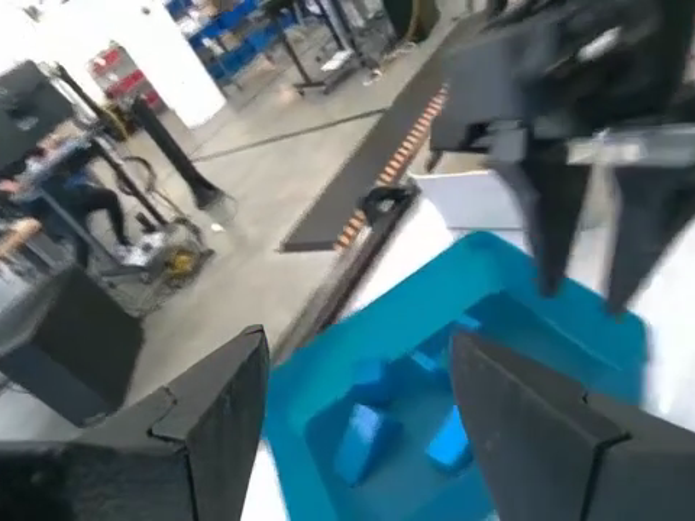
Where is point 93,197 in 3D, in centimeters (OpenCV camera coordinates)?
(-193.2, -47.8, 343.6)

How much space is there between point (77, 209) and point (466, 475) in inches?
140.97

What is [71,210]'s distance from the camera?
124.18 inches

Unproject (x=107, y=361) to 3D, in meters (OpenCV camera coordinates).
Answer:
(-1.273, 0.534, 2.398)

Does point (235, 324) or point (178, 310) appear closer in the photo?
point (235, 324)

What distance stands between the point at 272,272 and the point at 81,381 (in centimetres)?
109.1

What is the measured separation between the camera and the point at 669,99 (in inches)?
8.05

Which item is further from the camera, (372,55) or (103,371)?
(372,55)

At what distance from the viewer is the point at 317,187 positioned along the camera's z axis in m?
3.122

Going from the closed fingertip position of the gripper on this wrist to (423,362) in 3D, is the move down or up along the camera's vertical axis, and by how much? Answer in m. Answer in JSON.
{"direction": "down", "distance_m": 0.069}

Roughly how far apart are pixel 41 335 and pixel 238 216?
165.0cm

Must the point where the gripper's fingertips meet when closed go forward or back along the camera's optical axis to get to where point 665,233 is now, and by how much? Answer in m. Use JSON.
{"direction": "forward", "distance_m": 0.102}

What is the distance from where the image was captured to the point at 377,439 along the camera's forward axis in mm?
381

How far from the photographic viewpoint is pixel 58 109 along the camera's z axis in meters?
2.770

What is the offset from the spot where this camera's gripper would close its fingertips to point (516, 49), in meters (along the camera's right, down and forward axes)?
(0.059, -0.099, 0.069)

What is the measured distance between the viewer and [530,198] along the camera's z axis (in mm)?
252

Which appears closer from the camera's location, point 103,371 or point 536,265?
point 536,265

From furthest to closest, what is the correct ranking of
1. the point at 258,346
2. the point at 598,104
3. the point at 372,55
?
the point at 372,55, the point at 598,104, the point at 258,346

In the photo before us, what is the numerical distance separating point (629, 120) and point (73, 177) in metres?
3.604

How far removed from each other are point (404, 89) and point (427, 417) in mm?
3597

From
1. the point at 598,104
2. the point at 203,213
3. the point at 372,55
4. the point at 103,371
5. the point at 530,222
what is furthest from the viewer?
the point at 372,55

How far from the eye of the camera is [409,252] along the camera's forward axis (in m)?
0.575

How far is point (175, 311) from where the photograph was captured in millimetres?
2821

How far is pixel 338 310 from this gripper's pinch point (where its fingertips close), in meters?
0.444

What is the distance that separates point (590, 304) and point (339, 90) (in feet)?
14.785

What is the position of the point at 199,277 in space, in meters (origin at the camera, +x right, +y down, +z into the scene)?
(-0.978, 0.110, 3.025)

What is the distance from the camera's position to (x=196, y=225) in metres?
3.713
